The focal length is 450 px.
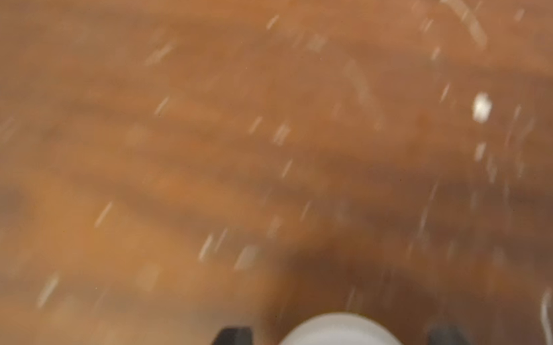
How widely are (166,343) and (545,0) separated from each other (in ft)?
0.446

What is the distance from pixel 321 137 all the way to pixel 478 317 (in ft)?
0.188

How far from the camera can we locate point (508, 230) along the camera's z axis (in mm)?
115

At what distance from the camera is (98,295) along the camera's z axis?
5.12 inches

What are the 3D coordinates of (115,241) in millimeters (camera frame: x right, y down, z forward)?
(-43, 16, 131)

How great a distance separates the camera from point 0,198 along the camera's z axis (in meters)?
0.138

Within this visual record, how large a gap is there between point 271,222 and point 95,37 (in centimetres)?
7.6

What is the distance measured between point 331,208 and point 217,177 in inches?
1.28

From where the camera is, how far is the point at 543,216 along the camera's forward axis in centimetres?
11.4

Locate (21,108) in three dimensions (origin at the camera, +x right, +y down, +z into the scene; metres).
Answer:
(-0.075, -0.019, 0.140)

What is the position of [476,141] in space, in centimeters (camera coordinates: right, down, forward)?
(5.5, -0.8, 11.9)

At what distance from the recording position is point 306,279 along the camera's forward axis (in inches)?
4.79

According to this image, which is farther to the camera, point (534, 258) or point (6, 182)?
point (6, 182)

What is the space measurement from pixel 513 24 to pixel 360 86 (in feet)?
0.156

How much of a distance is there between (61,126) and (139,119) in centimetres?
2.3

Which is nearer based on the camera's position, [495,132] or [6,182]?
[495,132]

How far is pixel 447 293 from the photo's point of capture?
11.6 cm

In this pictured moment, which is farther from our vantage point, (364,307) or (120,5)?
(120,5)

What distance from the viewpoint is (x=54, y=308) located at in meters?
0.132

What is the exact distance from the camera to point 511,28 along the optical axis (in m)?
0.120

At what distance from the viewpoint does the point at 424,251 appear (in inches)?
4.63
